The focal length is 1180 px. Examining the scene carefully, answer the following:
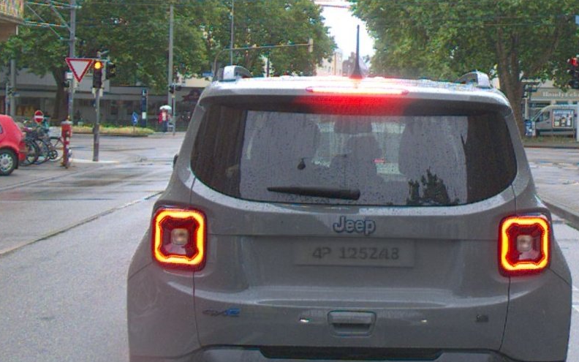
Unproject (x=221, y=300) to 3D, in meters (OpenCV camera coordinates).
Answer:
(-0.24, 0.42, 4.42)

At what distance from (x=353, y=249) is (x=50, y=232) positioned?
12.4 meters

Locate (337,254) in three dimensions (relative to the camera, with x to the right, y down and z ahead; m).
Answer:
(0.18, 0.26, 4.41)

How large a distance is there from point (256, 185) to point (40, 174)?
2652 centimetres

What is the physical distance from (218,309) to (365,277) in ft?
1.81

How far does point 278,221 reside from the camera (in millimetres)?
4357

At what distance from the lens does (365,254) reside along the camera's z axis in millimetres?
4408

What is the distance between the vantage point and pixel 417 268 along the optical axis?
4.37 meters

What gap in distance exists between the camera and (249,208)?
14.6 feet

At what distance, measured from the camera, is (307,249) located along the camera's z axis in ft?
14.4

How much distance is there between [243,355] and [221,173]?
26.0 inches

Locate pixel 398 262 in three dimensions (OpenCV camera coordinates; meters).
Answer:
(0.40, 0.29, 4.39)

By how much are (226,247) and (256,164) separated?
32 cm

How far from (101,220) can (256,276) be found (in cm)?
1372

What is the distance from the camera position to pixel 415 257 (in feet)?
14.4

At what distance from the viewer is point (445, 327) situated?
4.34 m

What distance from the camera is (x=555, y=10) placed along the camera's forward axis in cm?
7189

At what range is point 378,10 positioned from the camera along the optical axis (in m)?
73.5
